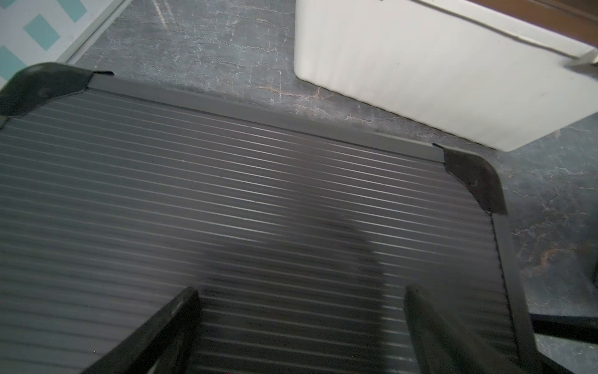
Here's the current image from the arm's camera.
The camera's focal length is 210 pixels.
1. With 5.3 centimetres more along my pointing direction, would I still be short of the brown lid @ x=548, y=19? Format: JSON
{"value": true}
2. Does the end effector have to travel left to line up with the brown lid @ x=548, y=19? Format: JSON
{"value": false}
